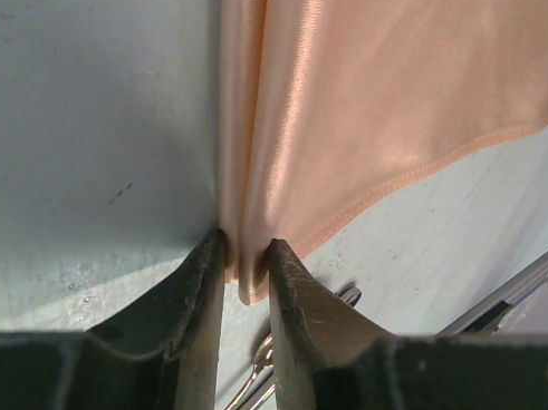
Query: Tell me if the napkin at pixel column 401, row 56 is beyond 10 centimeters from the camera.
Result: Yes
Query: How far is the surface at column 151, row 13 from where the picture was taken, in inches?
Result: 3.8 inches
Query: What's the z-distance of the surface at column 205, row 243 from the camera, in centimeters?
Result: 13.2 centimeters
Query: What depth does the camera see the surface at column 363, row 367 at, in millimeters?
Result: 40 millimeters
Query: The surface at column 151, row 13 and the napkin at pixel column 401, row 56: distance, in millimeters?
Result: 94 millimeters
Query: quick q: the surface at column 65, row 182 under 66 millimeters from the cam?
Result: No
